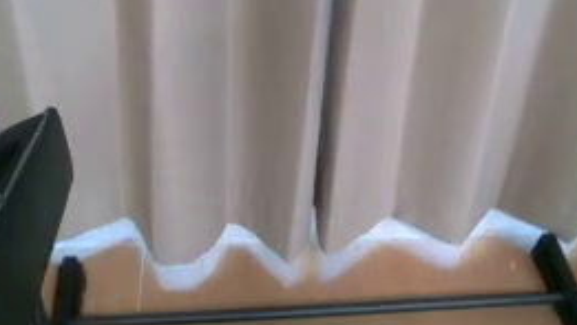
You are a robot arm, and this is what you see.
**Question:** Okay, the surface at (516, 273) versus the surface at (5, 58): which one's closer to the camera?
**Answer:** surface at (5, 58)

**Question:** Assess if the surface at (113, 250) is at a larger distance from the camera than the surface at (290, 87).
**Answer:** yes

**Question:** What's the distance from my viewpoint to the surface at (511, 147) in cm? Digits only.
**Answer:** 111.4

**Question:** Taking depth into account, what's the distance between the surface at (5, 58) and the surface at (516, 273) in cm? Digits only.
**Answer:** 81.7

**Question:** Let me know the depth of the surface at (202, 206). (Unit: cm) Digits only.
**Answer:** 107.3

